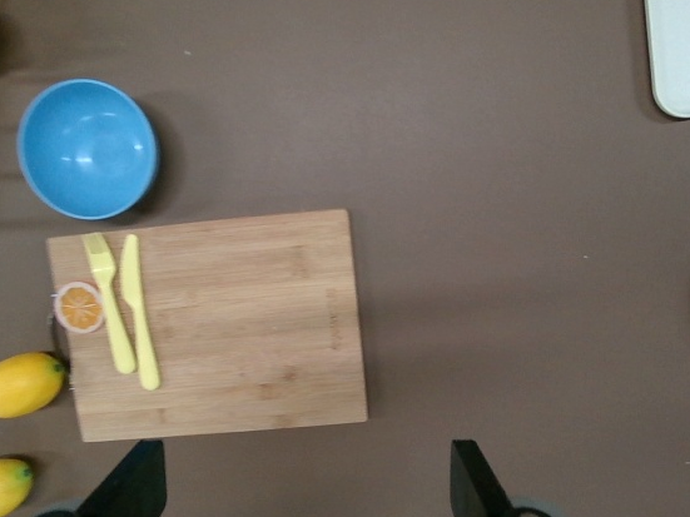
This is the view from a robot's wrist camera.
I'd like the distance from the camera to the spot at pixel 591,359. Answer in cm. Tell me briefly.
Somewhere near 54.1 cm.
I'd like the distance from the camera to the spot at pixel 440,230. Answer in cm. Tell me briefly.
Somewhere near 52.8 cm.
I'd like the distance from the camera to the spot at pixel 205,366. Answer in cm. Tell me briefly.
Somewhere near 53.5 cm.
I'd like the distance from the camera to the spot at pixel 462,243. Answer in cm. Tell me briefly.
Somewhere near 52.9 cm.
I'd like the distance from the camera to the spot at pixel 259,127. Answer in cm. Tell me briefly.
Somewhere near 51.9 cm.
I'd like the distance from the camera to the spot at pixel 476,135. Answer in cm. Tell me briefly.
Somewhere near 51.7 cm.
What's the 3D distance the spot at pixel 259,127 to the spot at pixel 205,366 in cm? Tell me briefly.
Just about 26.8 cm.
